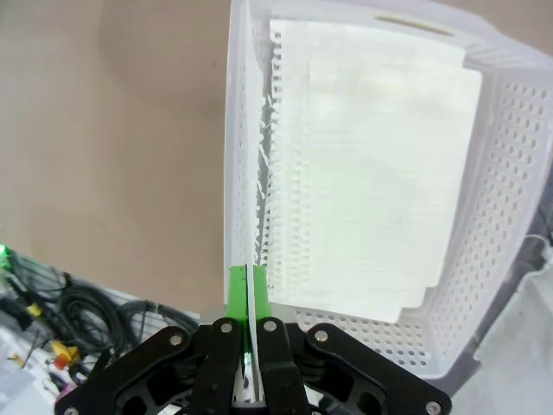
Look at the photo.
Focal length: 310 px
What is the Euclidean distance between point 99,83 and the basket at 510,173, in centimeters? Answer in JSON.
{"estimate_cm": 36}
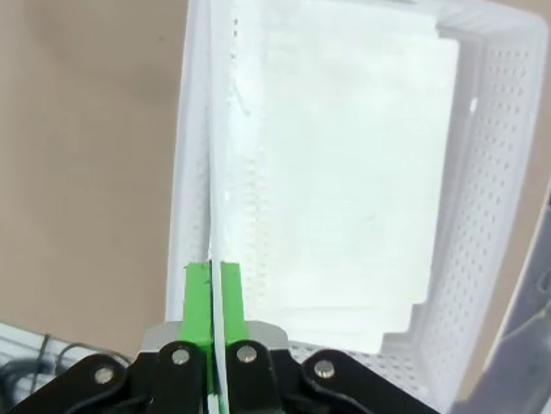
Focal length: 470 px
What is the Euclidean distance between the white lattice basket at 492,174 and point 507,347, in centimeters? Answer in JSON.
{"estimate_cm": 130}
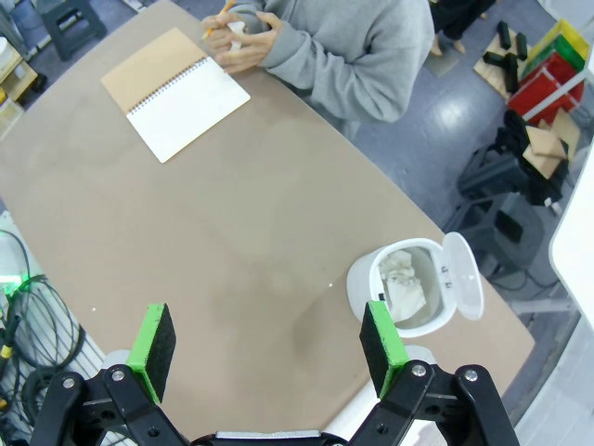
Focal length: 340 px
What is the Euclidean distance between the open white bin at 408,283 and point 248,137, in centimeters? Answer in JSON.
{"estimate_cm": 38}
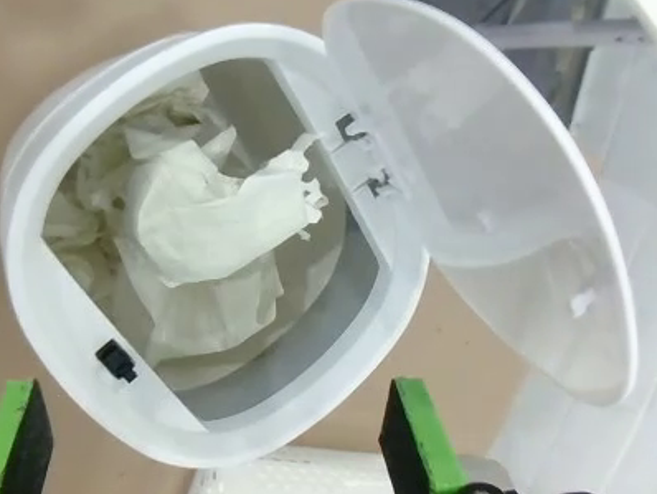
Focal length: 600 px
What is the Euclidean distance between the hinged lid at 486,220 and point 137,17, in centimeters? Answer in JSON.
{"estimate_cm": 21}
